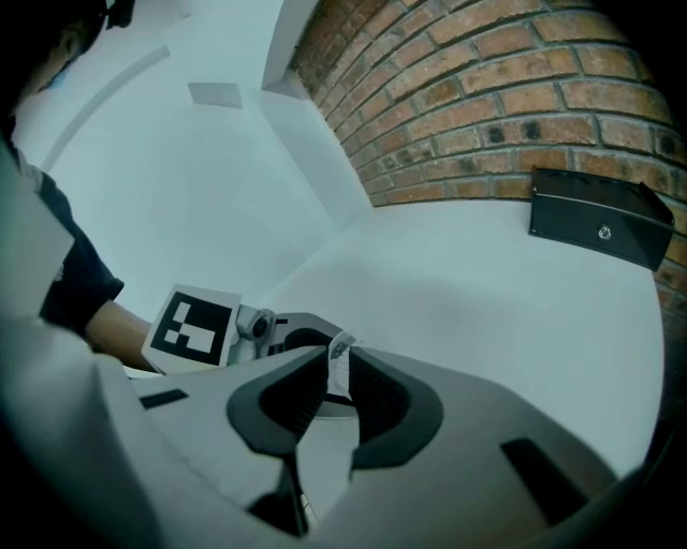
Estimate the distance from the camera to point (364,322). Answer in cm. Round it. Spell it out.

Twenty-six centimetres

Report the depth difference of point (332,197) with respect to point (430,239). Answer in cm. Round it. Spell it out.

Thirty centimetres

If you measured straight from point (273,295) to point (421,238) with a ruler, what would you get, in cm? Round it. Spell it out.

Fifty-one centimetres

